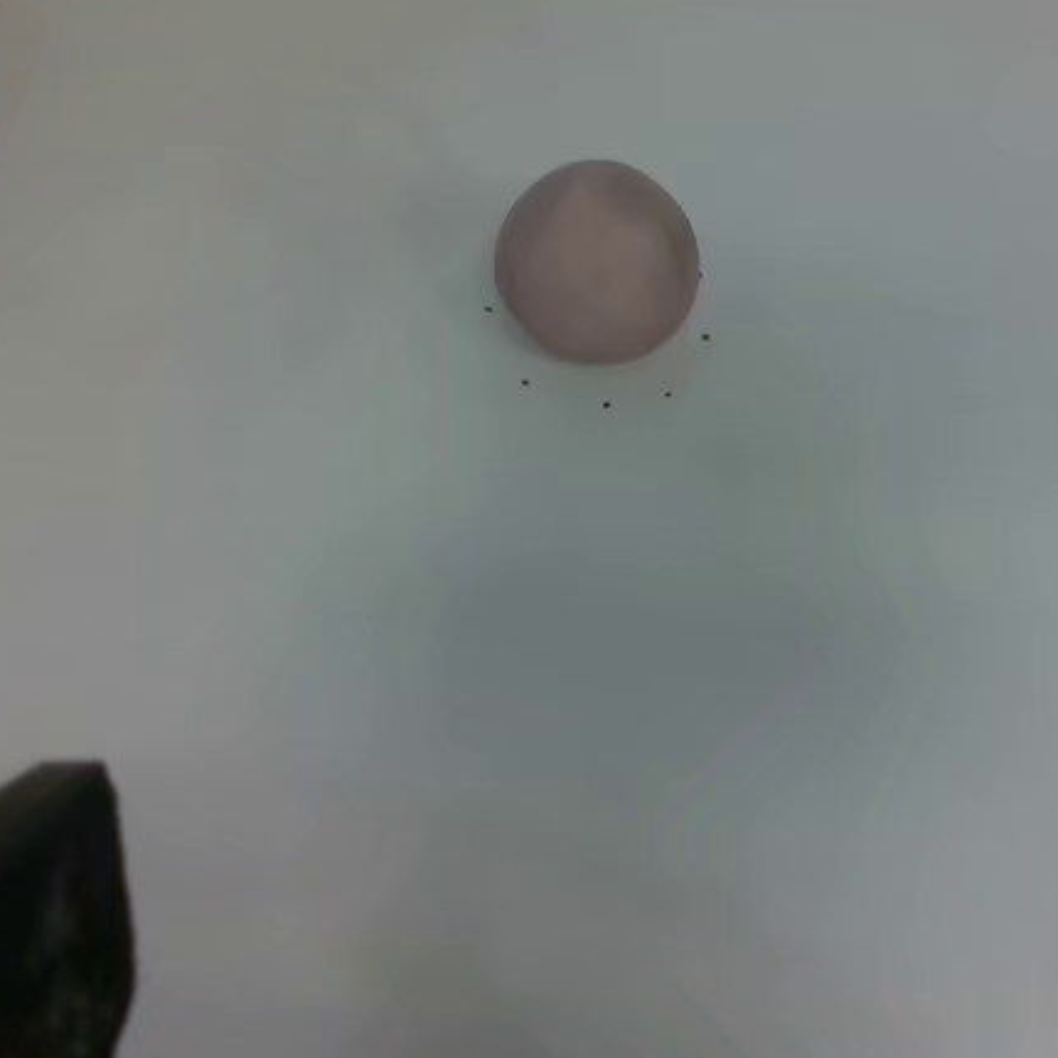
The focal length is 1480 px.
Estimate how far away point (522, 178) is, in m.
0.575
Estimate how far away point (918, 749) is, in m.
0.412
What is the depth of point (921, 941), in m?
0.376
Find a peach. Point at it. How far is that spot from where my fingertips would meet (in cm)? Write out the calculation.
Where the fingertips would meet: at (689, 867), depth ≈ 12.0 cm
Peach: at (601, 257), depth ≈ 46.6 cm
Ahead = object depth - fingertip depth = 46.6 - 12.0 = 34.6 cm
Right of the fingertips ≈ -1.4 cm
Down from the fingertips ≈ -10.3 cm
Straight-line distance = √(ahead² + right² + down²) = √(34.6² + (-1.4)² + (-10.3)²) = 36.1 cm
